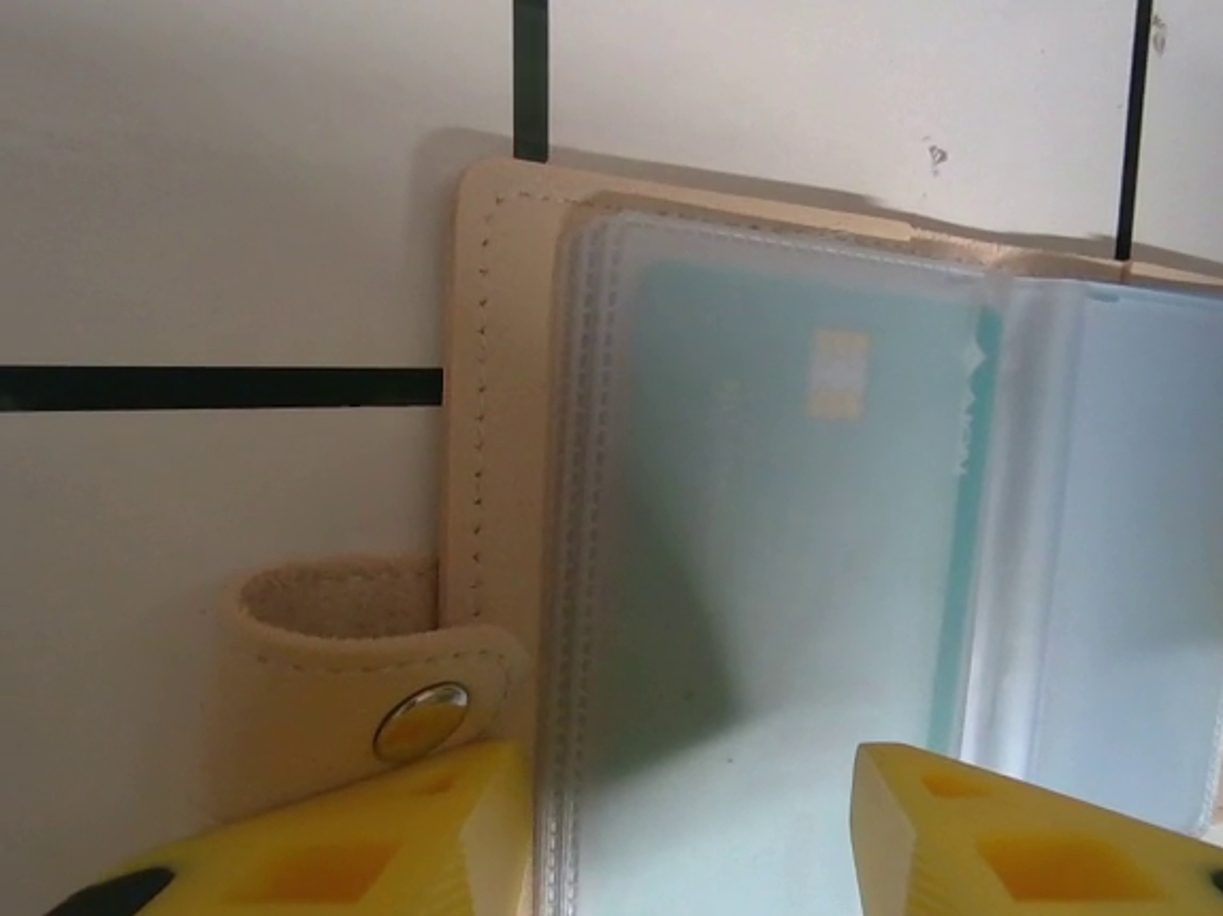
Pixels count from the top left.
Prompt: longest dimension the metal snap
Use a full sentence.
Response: At its longest, the metal snap measures roughly 10 millimetres.

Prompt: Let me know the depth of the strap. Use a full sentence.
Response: The strap appears at a camera distance of 81 millimetres.

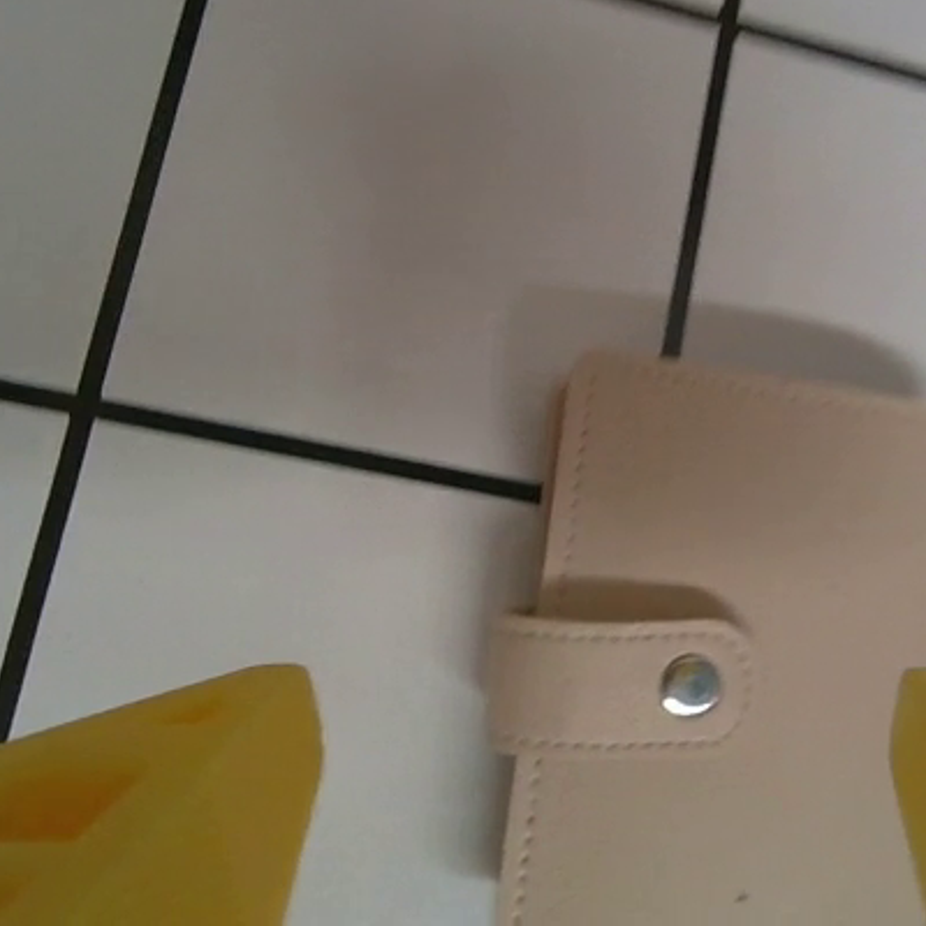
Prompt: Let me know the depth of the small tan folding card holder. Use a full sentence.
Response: The small tan folding card holder appears at a camera distance of 158 millimetres.

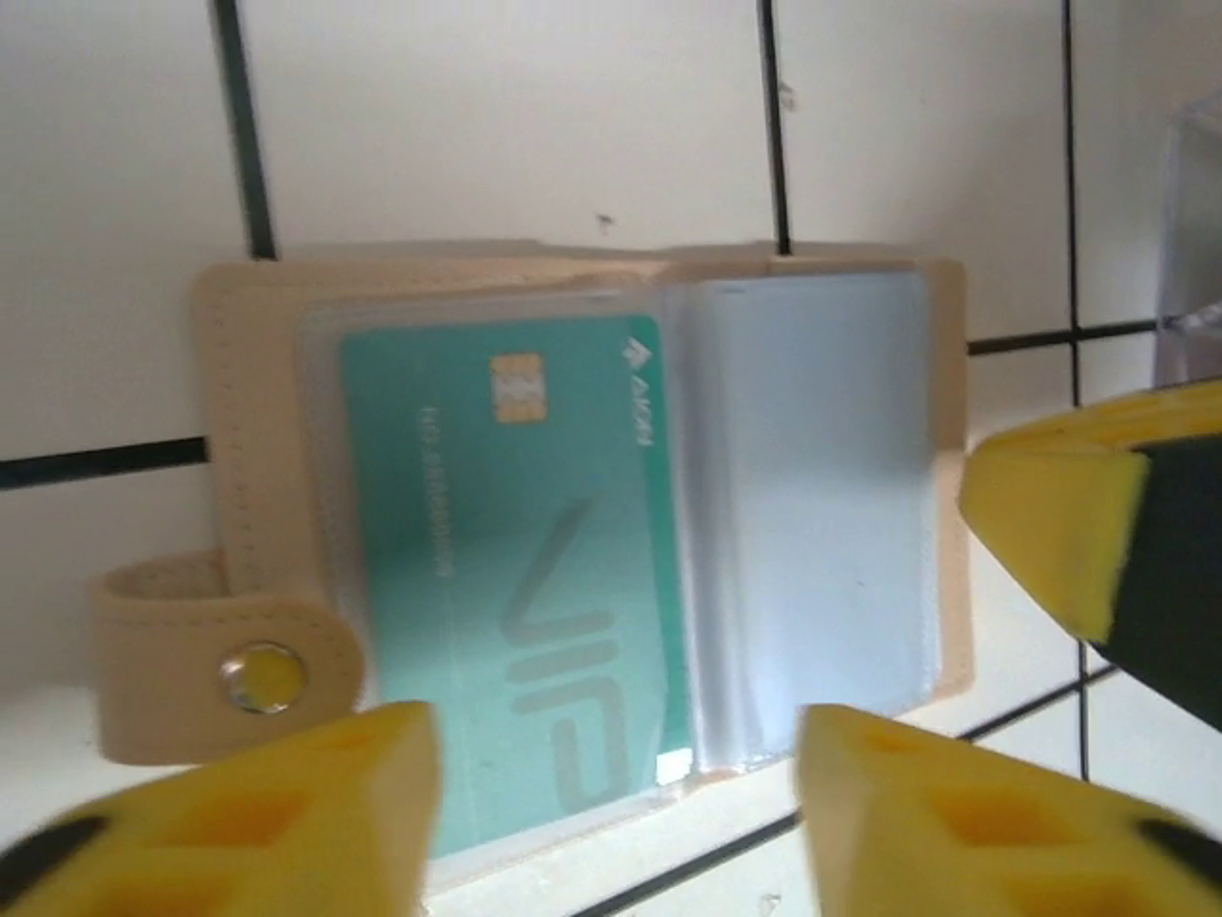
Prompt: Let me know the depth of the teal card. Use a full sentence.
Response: The teal card appears at a camera distance of 127 millimetres.

